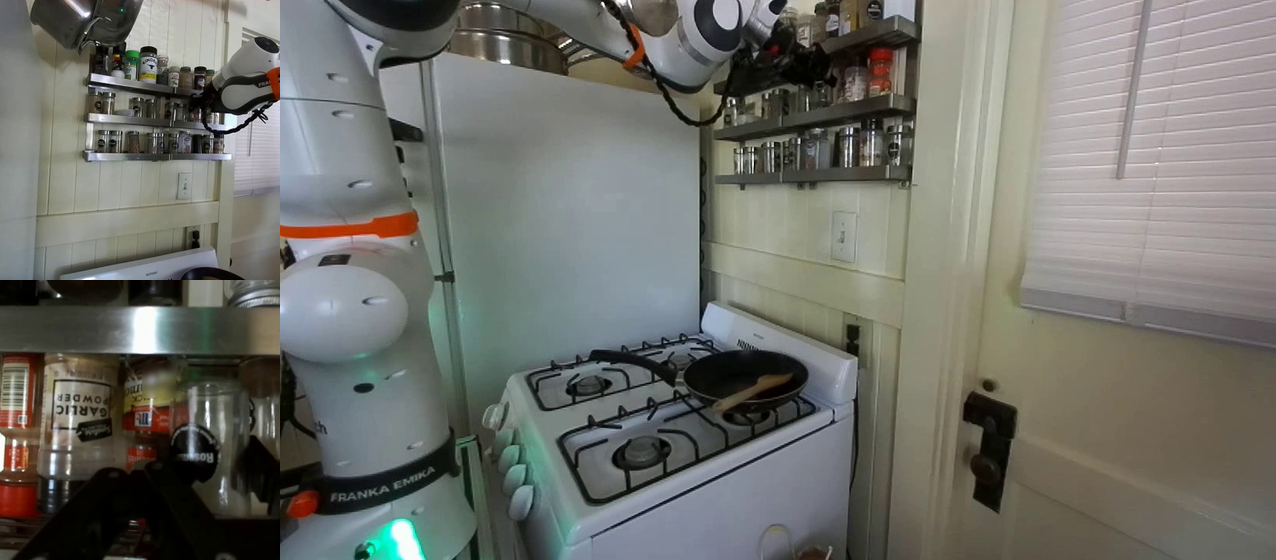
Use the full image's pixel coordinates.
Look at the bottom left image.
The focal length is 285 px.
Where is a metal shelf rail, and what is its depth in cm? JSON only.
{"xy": [57, 330], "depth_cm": 14.9}
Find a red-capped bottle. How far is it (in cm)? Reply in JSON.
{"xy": [16, 498], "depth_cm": 17.9}
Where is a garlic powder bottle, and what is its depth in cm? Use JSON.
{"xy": [78, 396], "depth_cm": 15.6}
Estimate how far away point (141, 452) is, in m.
0.19
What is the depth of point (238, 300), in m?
0.17
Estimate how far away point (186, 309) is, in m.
0.14
